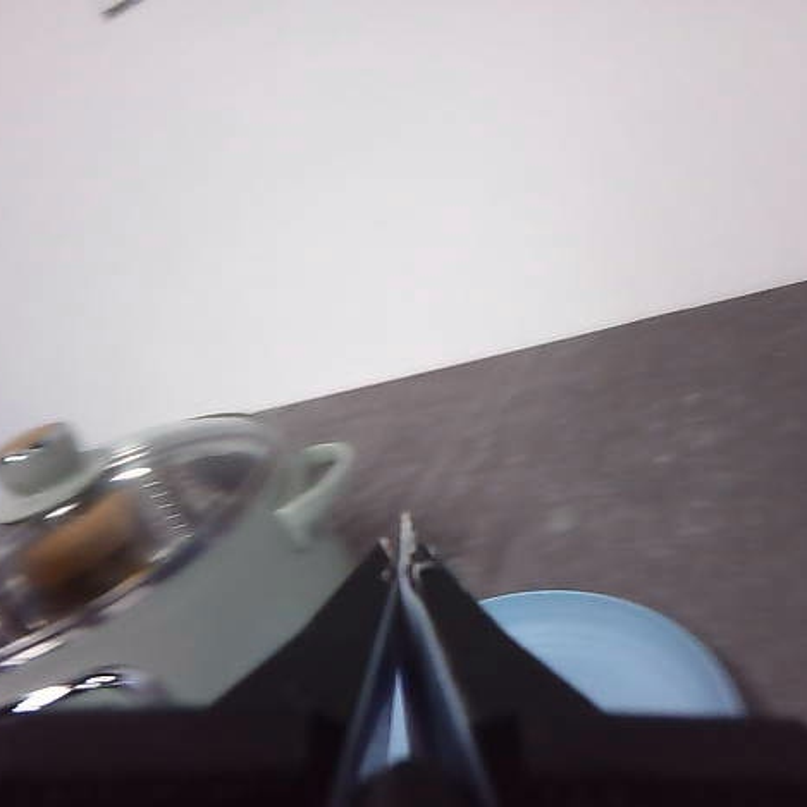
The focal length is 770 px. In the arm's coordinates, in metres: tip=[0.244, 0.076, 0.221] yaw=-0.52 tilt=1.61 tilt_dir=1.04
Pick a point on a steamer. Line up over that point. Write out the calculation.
Steamer: pixel (181, 604)
Where the gripper would land: below the picture
Error right in the picture ≈ -0.132 m
Error up in the picture ≈ 0.180 m
Picture right, in the arm's axes = (cos(yaw), sin(yaw)) = (cos(-0.52), sin(-0.52)) = (0.868, -0.497)
Picture up, in the arm's axes = (-sin(yaw), cos(yaw)) = (0.497, 0.868)
Move = error right × picture right + error up × picture up = -0.132 × (0.868, -0.497) + 0.180 × (0.497, 0.868) = (-0.025, 0.222) m
New position = tip + move = (0.244, 0.076) + (-0.025, 0.222) = (0.219, 0.298) m
Length of the move = √((-0.025)² + 0.222²) = 0.223 m
Lined up before moving (within 0.02 m)? 0.223 ≥ 0.02, so no
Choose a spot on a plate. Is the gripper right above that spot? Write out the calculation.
Plate: pixel (592, 654)
Where the gripper would land: below the picture
Error right in the picture ≈ 0.035 m
Error up in the picture ≈ 0.206 m
Picture right, in the arm's axes = (cos(yaw), sin(yaw)) = (cos(-0.52), sin(-0.52)) = (0.868, -0.497)
Picture up, in the arm's axes = (-sin(yaw), cos(yaw)) = (0.497, 0.868)
Move = error right × picture right + error up × picture up = 0.035 × (0.868, -0.497) + 0.206 × (0.497, 0.868) = (0.133, 0.161) m
New position = tip + move = (0.244, 0.076) + (0.133, 0.161) = (0.377, 0.237) m
Length of the move = √(0.133² + 0.161²) = 0.209 m
Lined up (within 0.02 m)? 0.209 ≥ 0.02, so no
